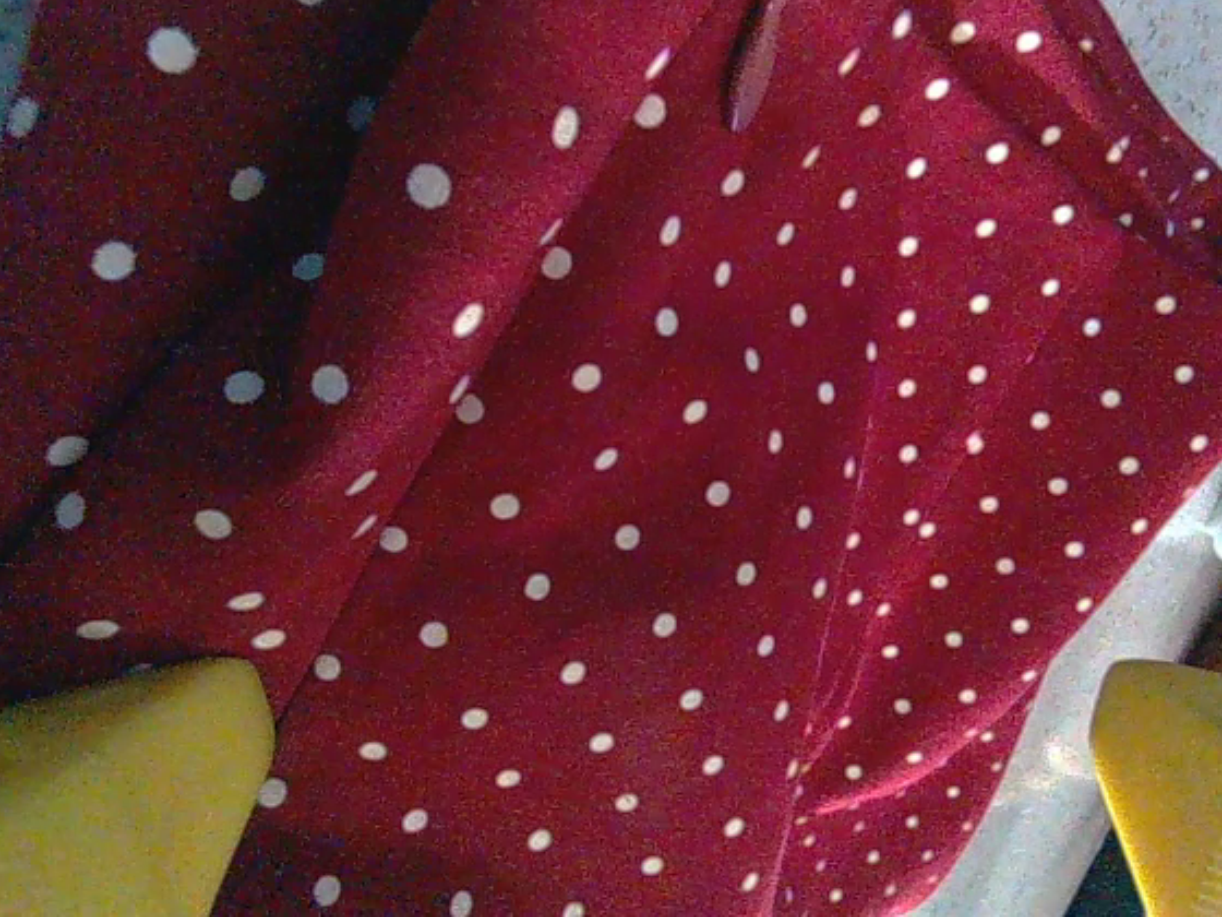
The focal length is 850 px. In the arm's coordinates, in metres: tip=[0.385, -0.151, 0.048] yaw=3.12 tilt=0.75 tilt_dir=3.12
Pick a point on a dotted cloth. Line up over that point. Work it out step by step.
Dotted cloth: at (651, 481)
Where the gripper would land: (570, 619)
Offset right in the image ≈ 0.015 m
Offset up in the image ≈ 0.012 m
Image right, in the arm's axes = (cos(yaw), sin(yaw)) = (cos(3.12), sin(3.12)) = (-1.000, 0.022)
Image up, in the arm's axes = (-sin(yaw), cos(yaw)) = (-0.022, -1.000)
Move = offset right × image right + offset up × image up = 0.015 × (-1.000, 0.022) + 0.012 × (-0.022, -1.000) = (-0.015, -0.012) m
Target = tip + move = (0.385, -0.151) + (-0.015, -0.012) = (0.370, -0.163) m
Distance to move = √((-0.015)² + (-0.012)²) = 0.019 m
Lined up already (within 0.02 m)? 0.019 < 0.02, so yes
